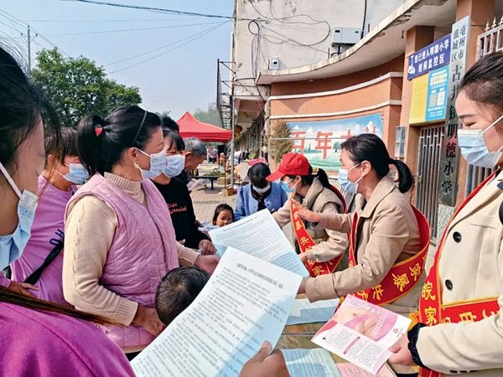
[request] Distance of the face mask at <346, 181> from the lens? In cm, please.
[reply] 216.4
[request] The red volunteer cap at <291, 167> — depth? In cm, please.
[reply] 274.5
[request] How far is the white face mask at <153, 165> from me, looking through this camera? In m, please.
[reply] 1.842
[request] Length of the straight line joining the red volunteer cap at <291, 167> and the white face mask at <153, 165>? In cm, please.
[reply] 107.9
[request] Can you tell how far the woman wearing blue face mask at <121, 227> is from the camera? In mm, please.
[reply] 1595
